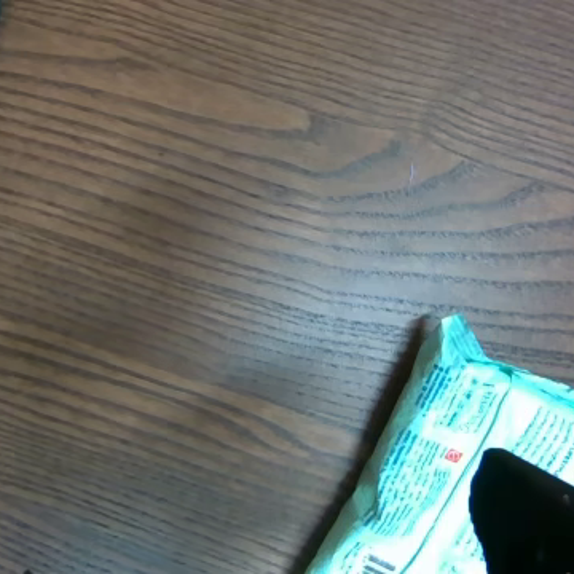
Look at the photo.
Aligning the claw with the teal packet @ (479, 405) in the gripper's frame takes 92 millimetres right and 45 millimetres down.
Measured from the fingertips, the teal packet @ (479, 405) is 127 millimetres away.
